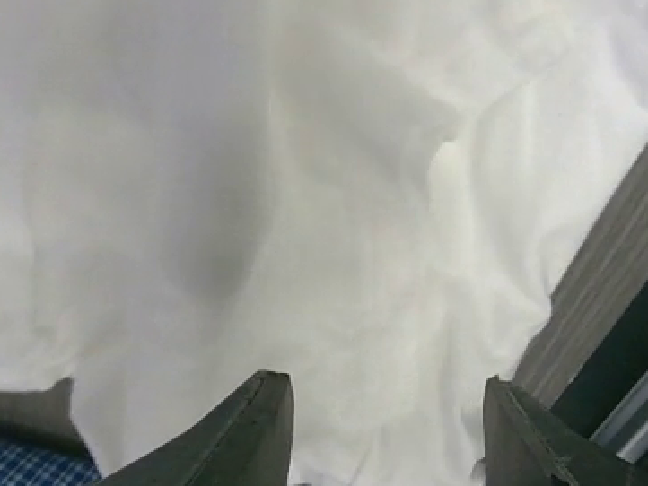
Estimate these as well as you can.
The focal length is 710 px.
Tell me whether the white cloth near <178, 130> is left or right of the end effector.
A. right
B. left
B
From the fingertips, how far forward (along the gripper axis) is the white cloth near <178, 130>?
A. 7.4 cm
B. 4.6 cm
A
